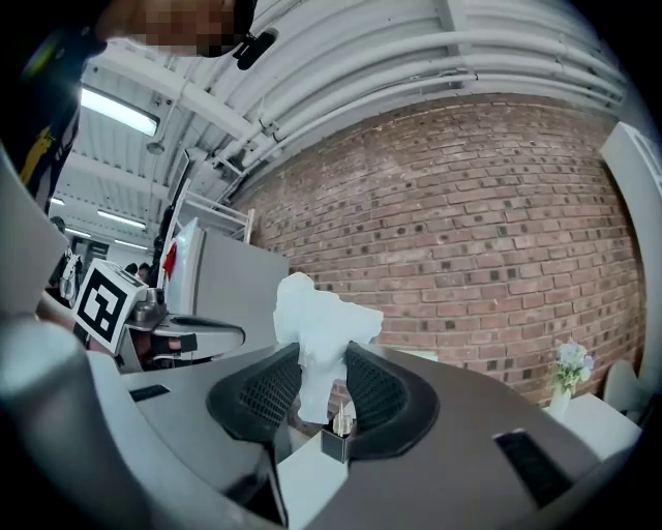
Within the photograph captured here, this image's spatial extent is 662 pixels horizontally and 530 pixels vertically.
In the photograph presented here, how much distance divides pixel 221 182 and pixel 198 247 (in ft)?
5.47

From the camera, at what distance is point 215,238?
54.7 centimetres

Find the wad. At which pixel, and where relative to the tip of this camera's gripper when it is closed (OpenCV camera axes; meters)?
[319, 332], offset (-0.001, -0.004, 0.003)

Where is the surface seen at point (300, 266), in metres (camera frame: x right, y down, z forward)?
(-0.185, 0.008, 0.967)

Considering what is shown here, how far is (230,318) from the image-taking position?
573 mm

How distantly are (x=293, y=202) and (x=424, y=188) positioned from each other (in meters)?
0.89

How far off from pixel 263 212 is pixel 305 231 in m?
0.62

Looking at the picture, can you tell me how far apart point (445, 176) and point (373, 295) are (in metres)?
0.69

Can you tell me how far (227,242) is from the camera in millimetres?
592

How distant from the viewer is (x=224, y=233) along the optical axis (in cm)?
141.2

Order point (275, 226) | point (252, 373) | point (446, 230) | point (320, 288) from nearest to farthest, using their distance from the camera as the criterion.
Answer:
point (252, 373)
point (446, 230)
point (320, 288)
point (275, 226)

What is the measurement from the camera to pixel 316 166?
3.571 ft

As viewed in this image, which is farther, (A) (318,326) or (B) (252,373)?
(A) (318,326)

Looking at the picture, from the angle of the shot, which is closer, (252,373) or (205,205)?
(252,373)

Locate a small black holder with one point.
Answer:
(336,440)

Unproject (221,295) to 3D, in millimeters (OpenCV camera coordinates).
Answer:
(-435, 122, 554)

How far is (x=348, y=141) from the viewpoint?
3.205 ft

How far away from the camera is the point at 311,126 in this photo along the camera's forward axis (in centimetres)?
94.9

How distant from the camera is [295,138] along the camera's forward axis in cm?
104.2
